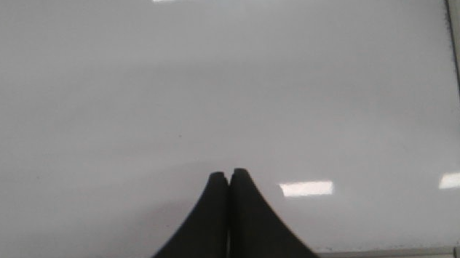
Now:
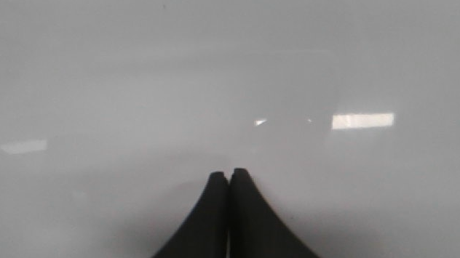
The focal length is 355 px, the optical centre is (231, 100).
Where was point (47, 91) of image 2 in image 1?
out of view
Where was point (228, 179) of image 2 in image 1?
on the gripper
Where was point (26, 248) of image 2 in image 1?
out of view
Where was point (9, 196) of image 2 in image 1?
out of view
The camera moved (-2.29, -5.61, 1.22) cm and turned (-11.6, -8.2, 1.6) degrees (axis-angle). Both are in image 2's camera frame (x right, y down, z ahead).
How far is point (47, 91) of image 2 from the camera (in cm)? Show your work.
Match in image 1: out of view, so can't triangulate
Depth by eye ≈ 15.5 cm
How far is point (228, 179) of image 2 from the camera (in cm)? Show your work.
Match in image 1: it moves with the camera, so can't triangulate
Depth by eye ≈ 11.1 cm
